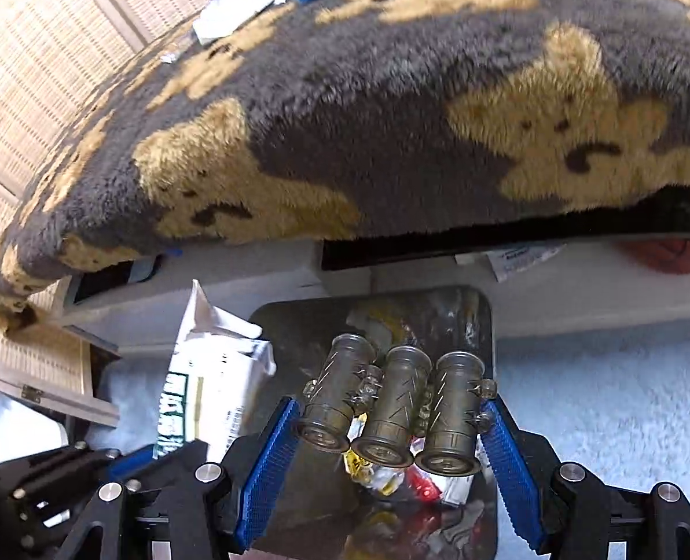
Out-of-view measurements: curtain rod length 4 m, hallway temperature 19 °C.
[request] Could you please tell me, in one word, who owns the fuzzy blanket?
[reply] Unknown
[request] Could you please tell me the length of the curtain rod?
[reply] 4 m
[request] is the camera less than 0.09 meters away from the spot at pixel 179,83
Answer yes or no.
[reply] no
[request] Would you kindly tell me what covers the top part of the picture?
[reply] It is a fuzzy dark grey blanket with tan bears on it.
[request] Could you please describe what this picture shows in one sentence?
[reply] A gripper with blue pads holds three dark, translucent cylindrical objects above a dark container with wrappers in it, beside a fuzzy blanket with a bear pattern.
